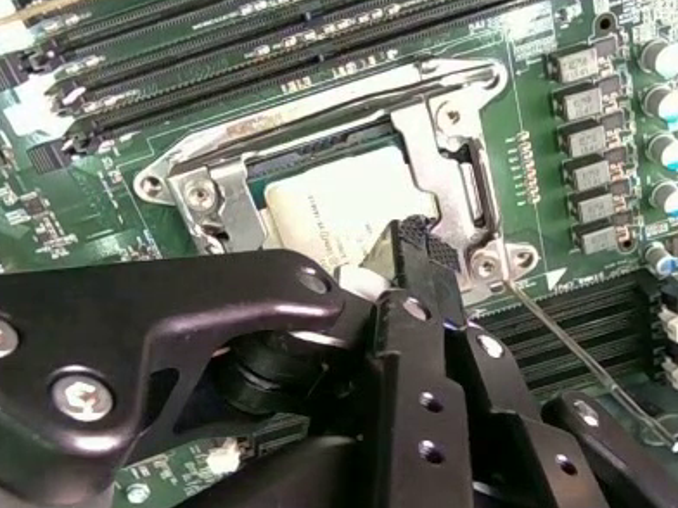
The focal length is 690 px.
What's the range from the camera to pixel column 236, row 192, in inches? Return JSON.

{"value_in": 7.2}

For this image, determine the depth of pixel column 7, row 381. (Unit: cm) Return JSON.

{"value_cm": 7.1}

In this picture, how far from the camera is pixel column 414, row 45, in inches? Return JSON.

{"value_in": 6.9}

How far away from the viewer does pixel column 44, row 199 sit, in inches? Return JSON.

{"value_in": 7.4}

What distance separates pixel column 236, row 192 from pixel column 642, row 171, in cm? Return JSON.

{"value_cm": 11.5}

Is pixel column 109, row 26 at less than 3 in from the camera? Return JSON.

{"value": false}

